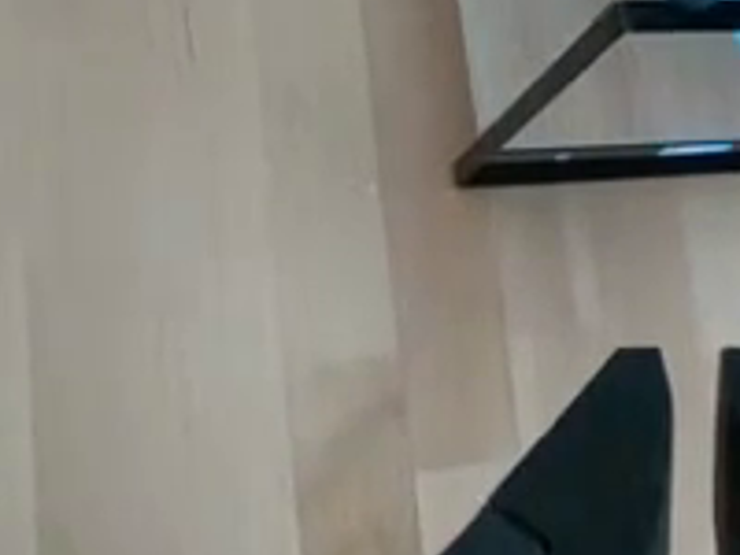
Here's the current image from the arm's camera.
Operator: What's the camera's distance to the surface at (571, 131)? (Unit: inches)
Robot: 19.3 in
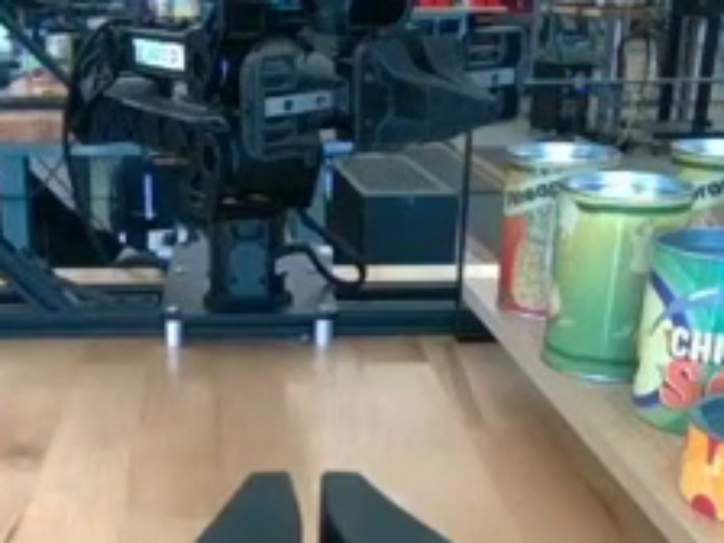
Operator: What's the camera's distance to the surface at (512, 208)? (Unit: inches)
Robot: 26.5 in
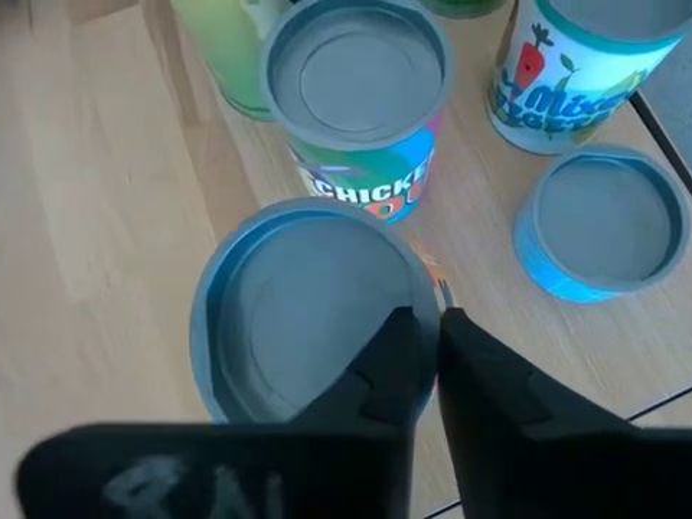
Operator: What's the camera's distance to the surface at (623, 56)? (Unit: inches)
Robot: 6.1 in
